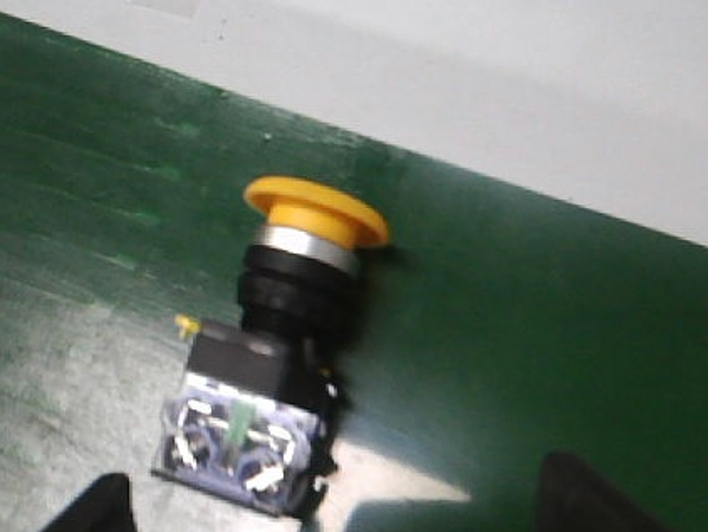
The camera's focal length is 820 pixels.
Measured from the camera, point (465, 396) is 0.21m away.
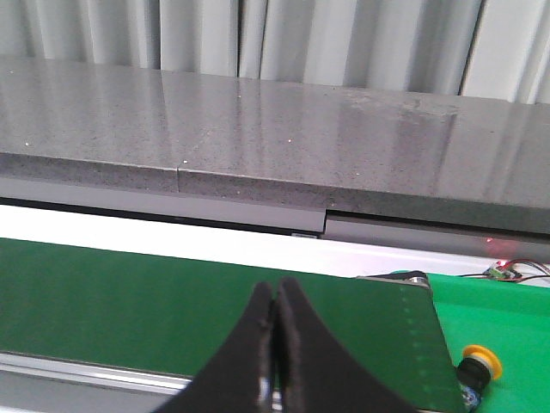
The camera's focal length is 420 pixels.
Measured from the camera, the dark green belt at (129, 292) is 0.41m away.
